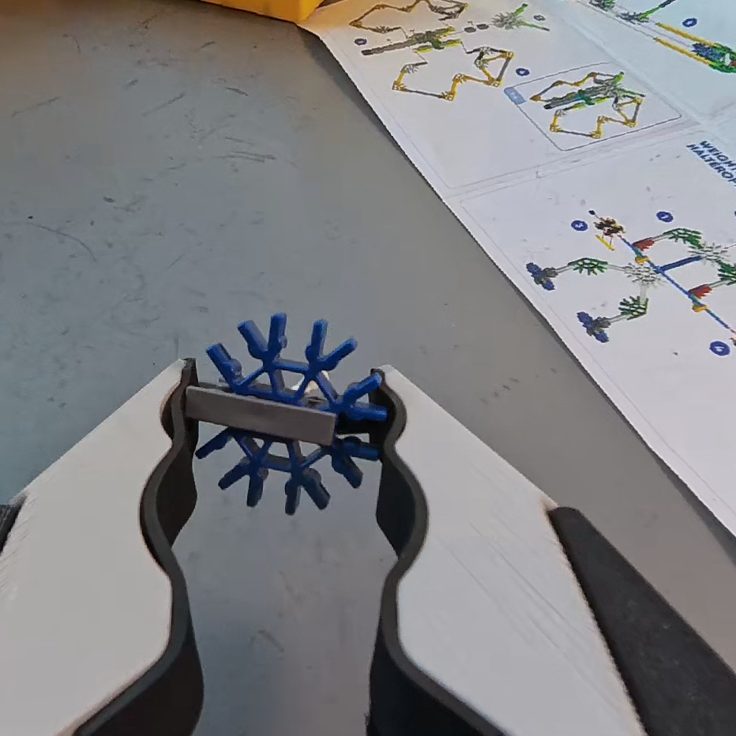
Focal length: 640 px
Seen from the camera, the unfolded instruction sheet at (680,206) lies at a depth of 30.6 centimetres.
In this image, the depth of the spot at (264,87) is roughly 35.3 centimetres.
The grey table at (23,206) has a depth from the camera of 28.3 centimetres.
